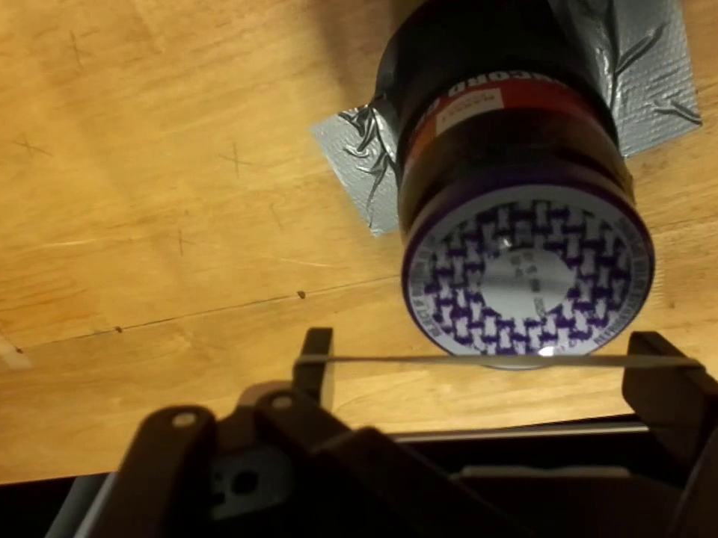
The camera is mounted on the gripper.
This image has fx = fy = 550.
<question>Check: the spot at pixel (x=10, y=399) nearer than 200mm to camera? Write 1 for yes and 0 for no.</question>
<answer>0</answer>
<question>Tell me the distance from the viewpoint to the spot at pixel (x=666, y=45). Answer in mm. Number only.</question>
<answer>228</answer>
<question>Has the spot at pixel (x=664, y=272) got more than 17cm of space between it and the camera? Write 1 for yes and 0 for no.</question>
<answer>1</answer>
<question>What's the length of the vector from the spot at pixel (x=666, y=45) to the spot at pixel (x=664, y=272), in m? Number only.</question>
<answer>0.126</answer>
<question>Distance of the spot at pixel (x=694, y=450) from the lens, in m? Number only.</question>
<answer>0.125</answer>
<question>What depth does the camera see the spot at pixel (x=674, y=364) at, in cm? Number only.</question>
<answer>13.2</answer>
